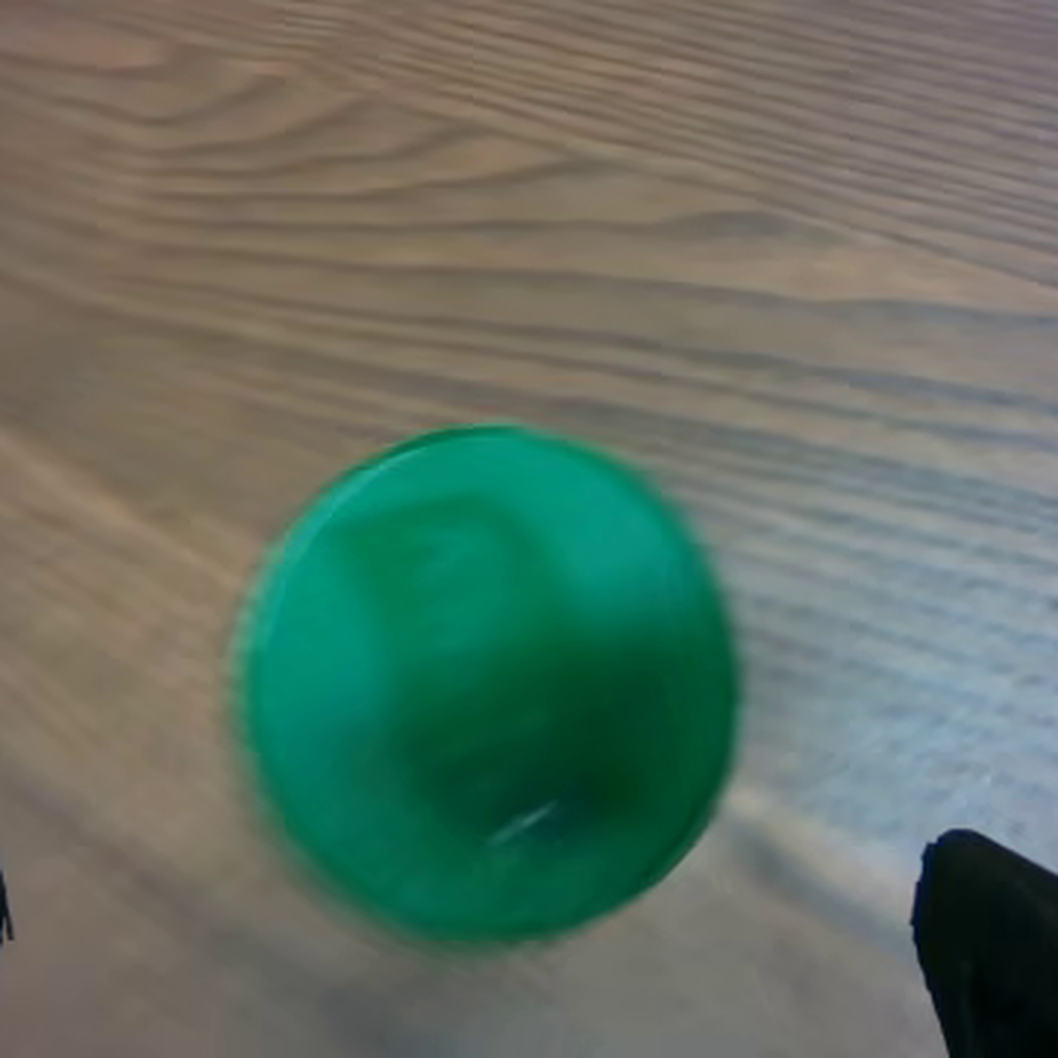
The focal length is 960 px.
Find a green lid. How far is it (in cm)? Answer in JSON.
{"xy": [489, 650], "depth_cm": 11.9}
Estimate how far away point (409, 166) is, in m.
0.25
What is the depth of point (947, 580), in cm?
18.9
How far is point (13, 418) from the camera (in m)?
0.26
